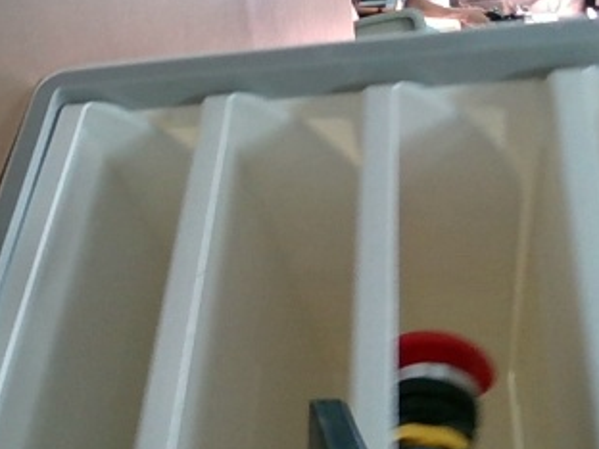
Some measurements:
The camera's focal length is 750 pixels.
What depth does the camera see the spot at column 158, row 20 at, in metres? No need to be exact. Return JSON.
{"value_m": 0.47}
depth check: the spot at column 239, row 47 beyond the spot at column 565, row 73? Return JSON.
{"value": true}
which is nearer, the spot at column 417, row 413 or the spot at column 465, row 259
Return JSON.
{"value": "spot at column 417, row 413"}
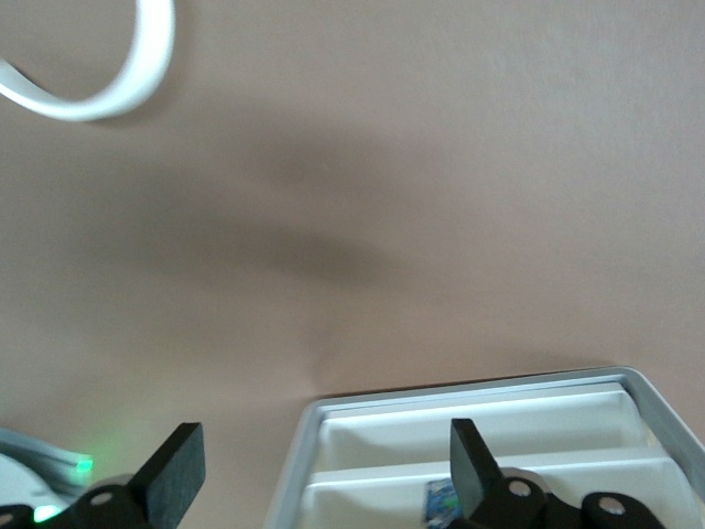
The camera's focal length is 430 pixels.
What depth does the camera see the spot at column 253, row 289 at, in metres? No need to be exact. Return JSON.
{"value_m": 0.37}
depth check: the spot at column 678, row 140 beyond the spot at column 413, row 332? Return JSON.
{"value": false}
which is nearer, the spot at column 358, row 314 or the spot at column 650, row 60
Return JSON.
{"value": "spot at column 650, row 60"}
